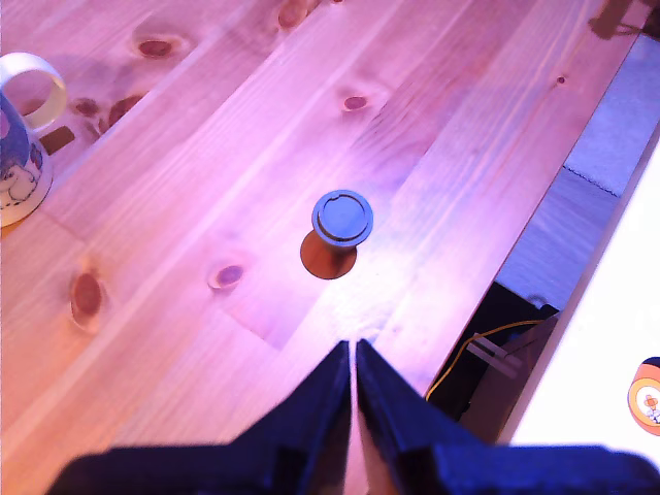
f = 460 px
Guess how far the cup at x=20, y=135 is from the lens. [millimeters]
260
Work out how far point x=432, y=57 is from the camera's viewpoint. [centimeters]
36.5
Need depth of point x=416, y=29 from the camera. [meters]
0.373
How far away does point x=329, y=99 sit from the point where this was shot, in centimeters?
34.4
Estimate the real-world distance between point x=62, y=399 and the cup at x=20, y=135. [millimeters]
150
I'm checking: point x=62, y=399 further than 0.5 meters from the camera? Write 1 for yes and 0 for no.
0
